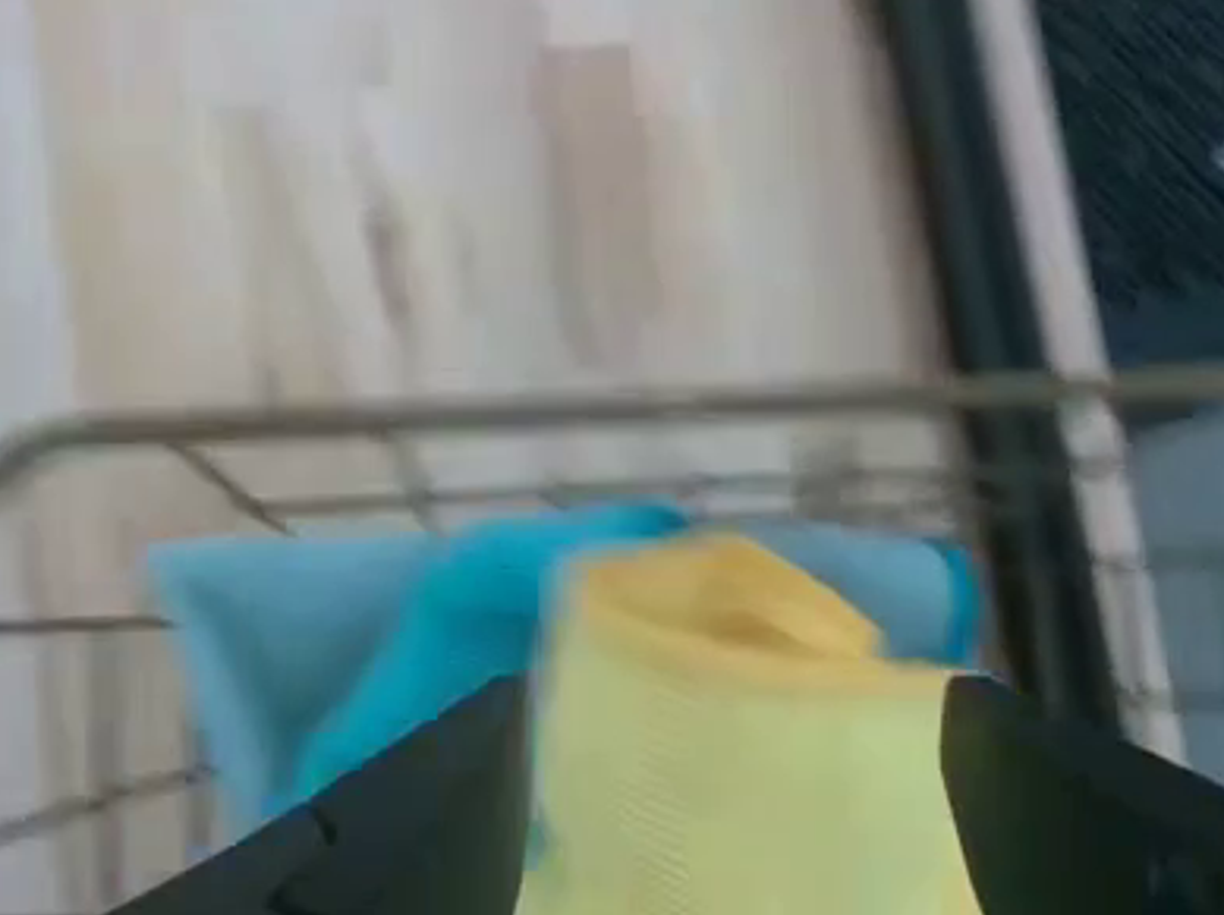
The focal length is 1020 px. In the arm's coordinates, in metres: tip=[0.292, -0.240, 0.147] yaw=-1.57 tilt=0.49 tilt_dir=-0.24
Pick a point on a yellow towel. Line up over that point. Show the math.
Yellow towel: at (722, 815)
Where the gripper would land: (692, 699)
Error right in the image ~ 0.004 m
Error up in the image ~ -0.016 m
Image right, in the arm's axes = (cos(yaw), sin(yaw)) = (cos(-1.57), sin(-1.57)) = (0.001, -1.000)
Image up, in the arm's axes = (-sin(yaw), cos(yaw)) = (1.000, 0.001)
Move = error right * image right + error up * image up = 0.004 * (0.001, -1.000) + (-0.016) * (1.000, 0.001) = (-0.016, -0.004) m
Target = tip + move = (0.292, -0.240) + (-0.016, -0.004) = (0.276, -0.244) m
Length of the move = sqrt((-0.016)**2 + (-0.004)**2) = 0.016 m
Already lined up (within 0.02 m)? 0.016 < 0.02, so yes
